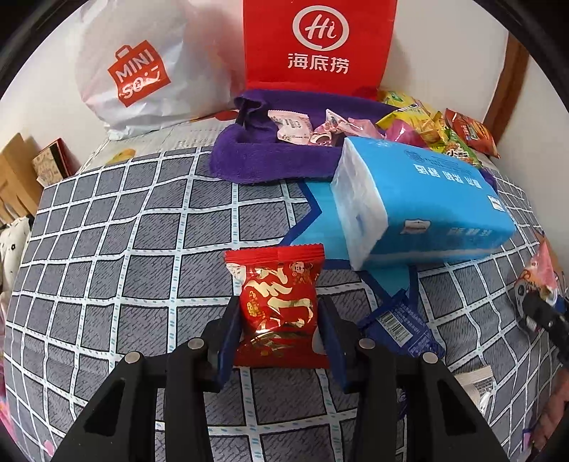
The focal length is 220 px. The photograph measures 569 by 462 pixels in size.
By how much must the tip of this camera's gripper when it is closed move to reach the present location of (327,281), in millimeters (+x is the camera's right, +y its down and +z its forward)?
(30, -13, 3)

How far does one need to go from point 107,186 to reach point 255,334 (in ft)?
0.731

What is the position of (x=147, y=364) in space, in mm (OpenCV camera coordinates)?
(-52, 46, 65)

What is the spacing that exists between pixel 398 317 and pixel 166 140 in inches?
12.73

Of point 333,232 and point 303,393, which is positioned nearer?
point 303,393

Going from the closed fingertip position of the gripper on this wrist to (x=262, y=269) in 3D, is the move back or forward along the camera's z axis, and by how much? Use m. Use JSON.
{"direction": "back", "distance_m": 0.020}

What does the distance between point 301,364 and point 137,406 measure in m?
0.081

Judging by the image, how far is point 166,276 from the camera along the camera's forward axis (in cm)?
13.1

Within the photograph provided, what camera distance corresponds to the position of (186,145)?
9.24 inches

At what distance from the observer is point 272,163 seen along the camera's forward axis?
0.162 m

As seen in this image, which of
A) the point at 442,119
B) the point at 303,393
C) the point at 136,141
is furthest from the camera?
the point at 136,141

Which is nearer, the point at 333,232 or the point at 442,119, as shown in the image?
the point at 333,232

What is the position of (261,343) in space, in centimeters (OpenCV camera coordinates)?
(-0.9, 4.6, 9.6)

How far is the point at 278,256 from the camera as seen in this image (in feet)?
0.374

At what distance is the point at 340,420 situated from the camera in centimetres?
8.3

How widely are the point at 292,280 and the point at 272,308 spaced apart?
0.056 ft

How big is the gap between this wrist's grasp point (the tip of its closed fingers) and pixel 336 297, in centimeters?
3.5

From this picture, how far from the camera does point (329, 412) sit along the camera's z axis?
0.282 feet

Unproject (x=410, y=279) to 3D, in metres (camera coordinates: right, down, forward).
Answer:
(0.093, 0.024, 0.135)

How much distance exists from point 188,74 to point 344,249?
0.307 meters

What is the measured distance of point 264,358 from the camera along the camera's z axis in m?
0.100

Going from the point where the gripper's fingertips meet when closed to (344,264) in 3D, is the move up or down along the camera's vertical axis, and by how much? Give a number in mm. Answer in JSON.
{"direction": "up", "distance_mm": 23}

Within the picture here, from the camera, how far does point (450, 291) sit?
0.424 feet

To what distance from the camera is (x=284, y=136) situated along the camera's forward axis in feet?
0.686

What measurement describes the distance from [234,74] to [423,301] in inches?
16.10

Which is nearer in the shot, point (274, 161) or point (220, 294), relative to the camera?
point (220, 294)

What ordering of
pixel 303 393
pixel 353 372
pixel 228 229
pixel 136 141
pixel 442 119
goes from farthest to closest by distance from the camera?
pixel 136 141, pixel 442 119, pixel 228 229, pixel 303 393, pixel 353 372
